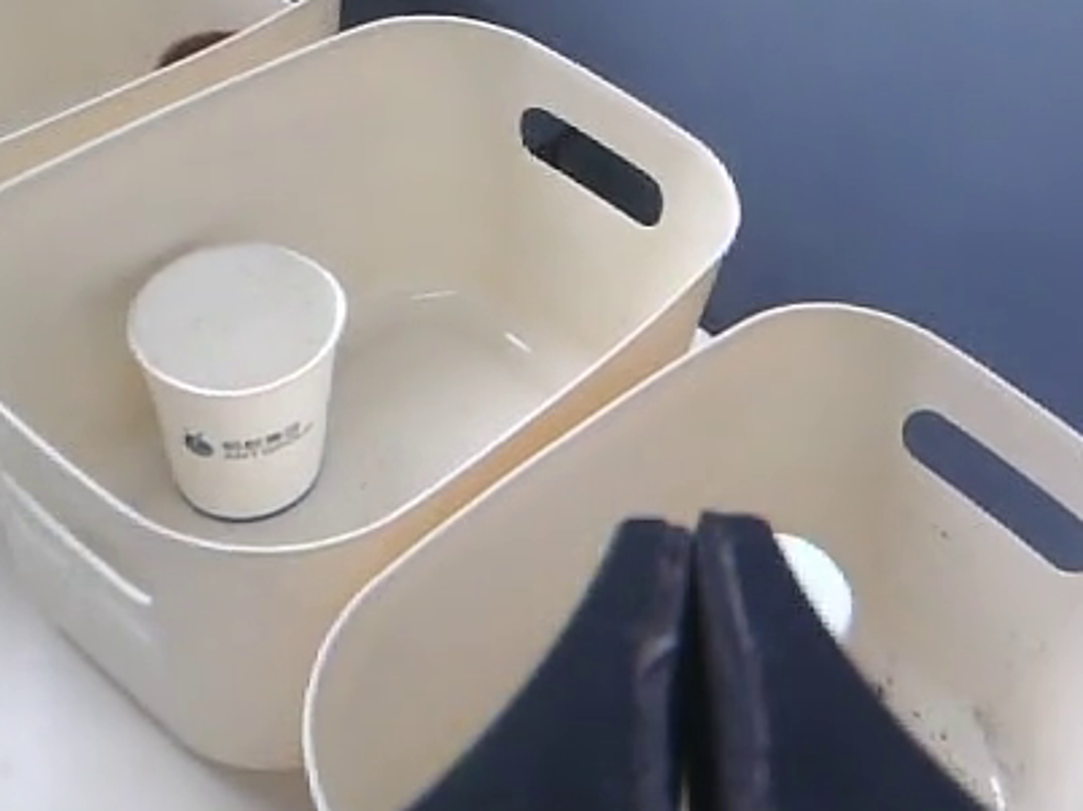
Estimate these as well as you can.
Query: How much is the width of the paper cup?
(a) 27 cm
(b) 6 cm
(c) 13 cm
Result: b
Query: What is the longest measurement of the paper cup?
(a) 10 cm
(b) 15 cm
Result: a
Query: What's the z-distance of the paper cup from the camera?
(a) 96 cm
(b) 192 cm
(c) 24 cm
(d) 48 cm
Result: d
